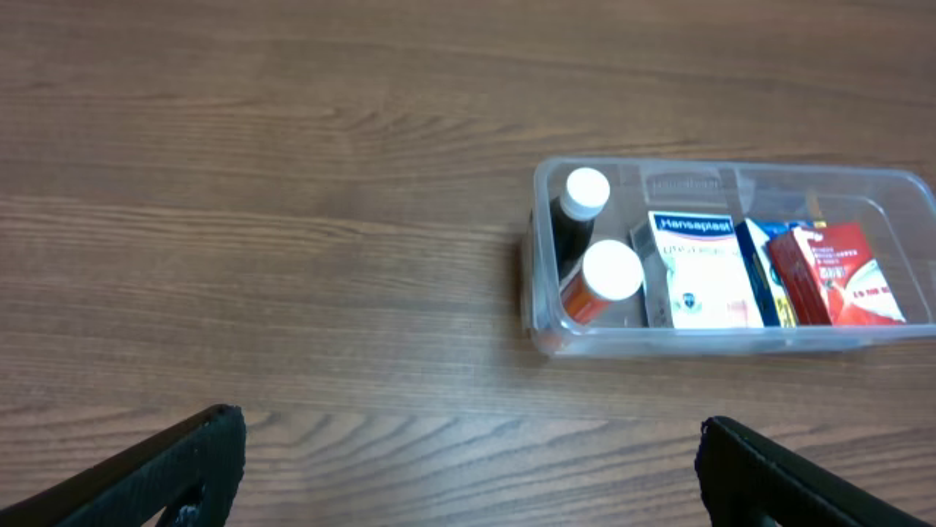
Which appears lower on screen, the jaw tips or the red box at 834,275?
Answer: the jaw tips
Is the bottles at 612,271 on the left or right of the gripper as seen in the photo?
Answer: right
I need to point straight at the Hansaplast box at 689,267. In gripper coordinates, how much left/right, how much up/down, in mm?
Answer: 175 mm to the right / 95 mm down
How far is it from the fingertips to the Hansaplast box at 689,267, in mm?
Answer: approximately 334 mm
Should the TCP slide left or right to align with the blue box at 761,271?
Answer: right
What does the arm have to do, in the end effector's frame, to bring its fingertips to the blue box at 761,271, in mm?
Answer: 246 mm to the right / 108 mm down / 285 mm forward
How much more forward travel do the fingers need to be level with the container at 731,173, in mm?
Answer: approximately 281 mm
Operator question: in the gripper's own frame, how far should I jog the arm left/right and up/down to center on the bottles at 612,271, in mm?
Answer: 79 mm to the right / 46 mm down
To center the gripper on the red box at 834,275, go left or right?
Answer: right
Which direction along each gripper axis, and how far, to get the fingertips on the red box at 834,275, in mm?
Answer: 283 mm to the right / 96 mm down / 254 mm forward
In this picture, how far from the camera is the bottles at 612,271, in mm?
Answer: approximately 262 mm
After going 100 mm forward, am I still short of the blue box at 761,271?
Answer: yes
